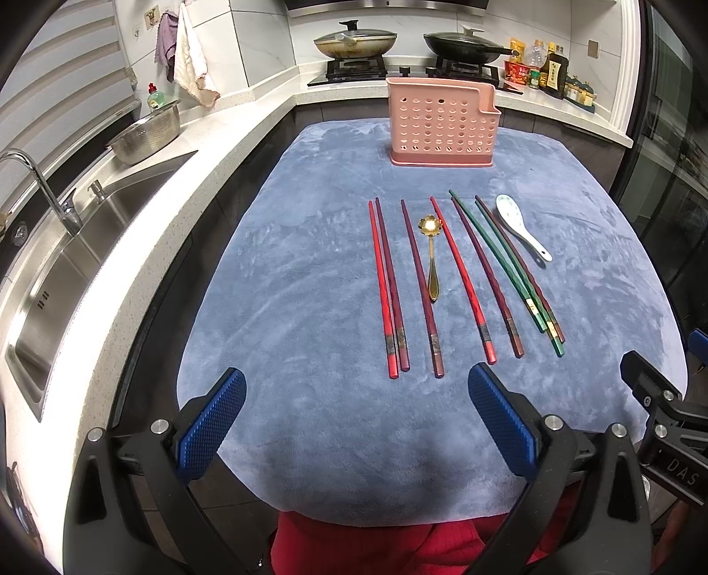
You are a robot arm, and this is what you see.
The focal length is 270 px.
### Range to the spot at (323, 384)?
9.0 in

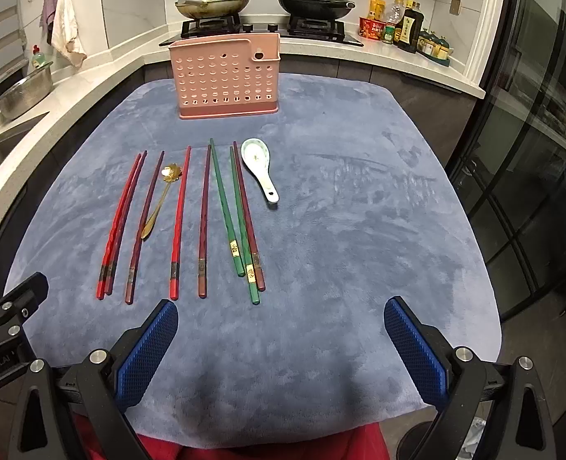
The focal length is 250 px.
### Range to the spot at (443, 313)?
8.9 in

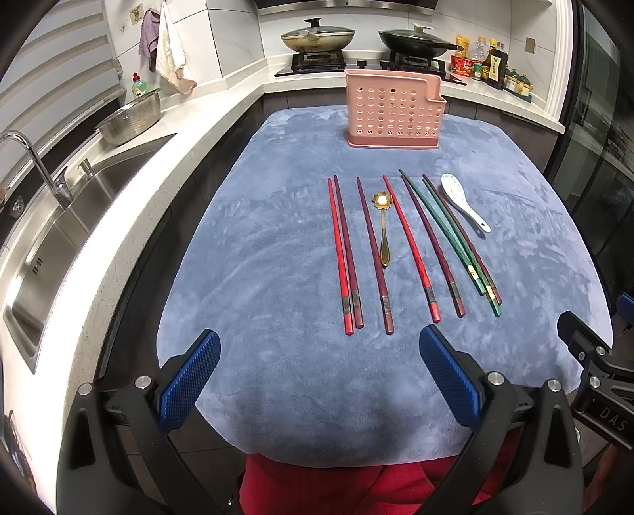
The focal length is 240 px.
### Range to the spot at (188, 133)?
17.3 in

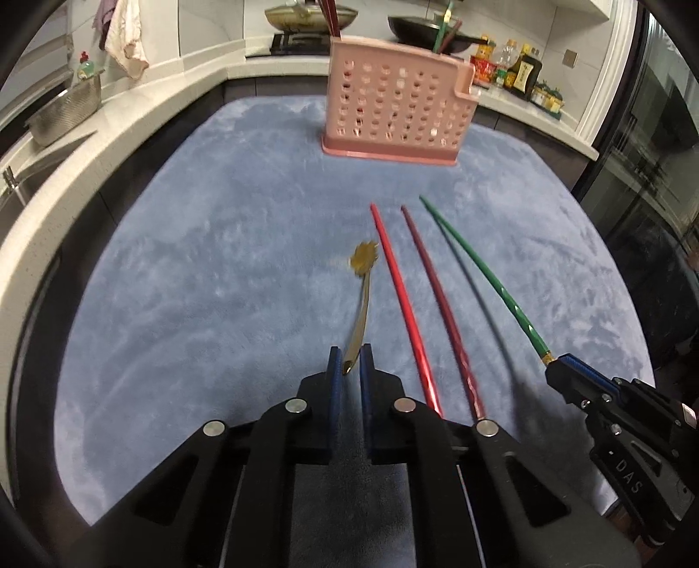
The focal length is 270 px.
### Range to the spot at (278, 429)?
2.7 in

